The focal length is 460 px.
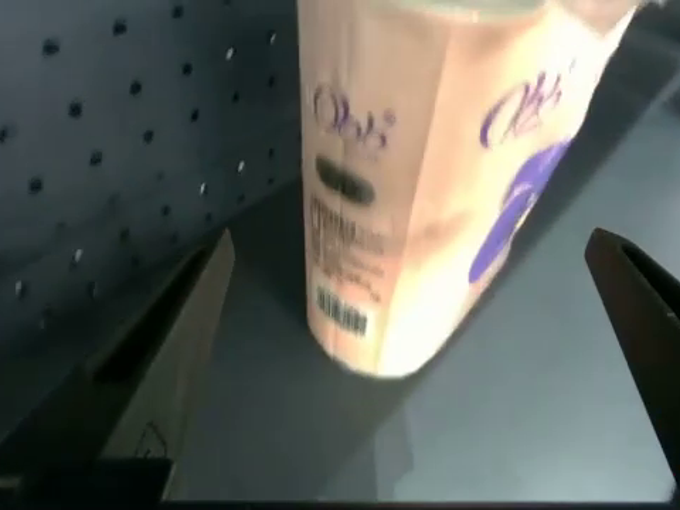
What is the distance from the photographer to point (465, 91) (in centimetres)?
11.4

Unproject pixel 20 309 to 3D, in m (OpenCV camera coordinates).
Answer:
(-0.138, 0.024, 0.212)

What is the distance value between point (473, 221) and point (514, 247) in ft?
0.56

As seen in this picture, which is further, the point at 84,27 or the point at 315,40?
the point at 84,27

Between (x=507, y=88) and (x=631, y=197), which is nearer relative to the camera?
(x=507, y=88)

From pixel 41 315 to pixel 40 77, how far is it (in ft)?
0.36

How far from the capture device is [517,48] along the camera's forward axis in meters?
0.11

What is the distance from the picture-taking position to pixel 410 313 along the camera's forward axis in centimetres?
18.3

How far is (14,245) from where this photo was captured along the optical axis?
0.19 meters

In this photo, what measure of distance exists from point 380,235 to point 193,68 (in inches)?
4.94

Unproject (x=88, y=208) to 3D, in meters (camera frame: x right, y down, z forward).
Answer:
(-0.108, -0.020, 0.209)

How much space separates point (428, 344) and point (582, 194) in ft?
0.73

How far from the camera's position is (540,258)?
30.5cm

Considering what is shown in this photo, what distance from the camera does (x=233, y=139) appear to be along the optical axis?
0.26 metres

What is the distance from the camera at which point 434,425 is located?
22.9 centimetres

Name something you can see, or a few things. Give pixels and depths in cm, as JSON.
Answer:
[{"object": "pink tissue pack", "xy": [421, 184], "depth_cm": 13.8}]

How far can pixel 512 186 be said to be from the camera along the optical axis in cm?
15.5
